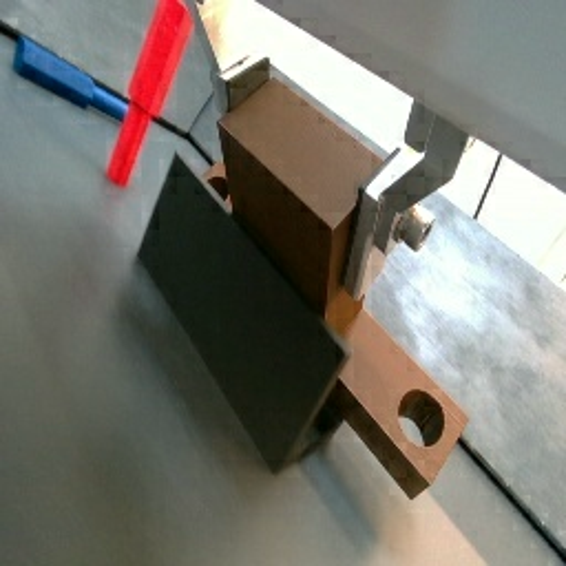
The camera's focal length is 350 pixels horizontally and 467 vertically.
Straight-line distance, the dark fixture at [233, 321] to pixel [414, 414] in cm? No need to be exact. Answer: 9
distance from camera to the dark fixture at [233, 321] in cm? No need to be exact. Answer: 15
Guess how far pixel [89, 376] is from the lens. Measure in cm. No need to be exact. Answer: 12
is pixel [49, 328] more distant from the lens than pixel [67, 219]
(Y/N) Answer: N
Distance of pixel [54, 392] from the lens in cm? No need to be exact. Answer: 10
how far away is pixel [89, 376] from pixel [226, 423]
Measure in cm. No need to be exact. Answer: 5
So is pixel [414, 414] further from the camera than 9 cm, would you say? (Y/N) Answer: Y
